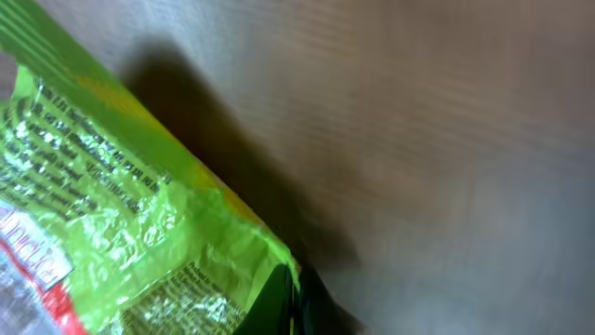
What's the camera's distance to point (536, 290)? about 86 millimetres
What distance is point (568, 299) from the camera at? about 85 millimetres
From where this photo was taken, how far away is point (291, 135)? about 90 millimetres
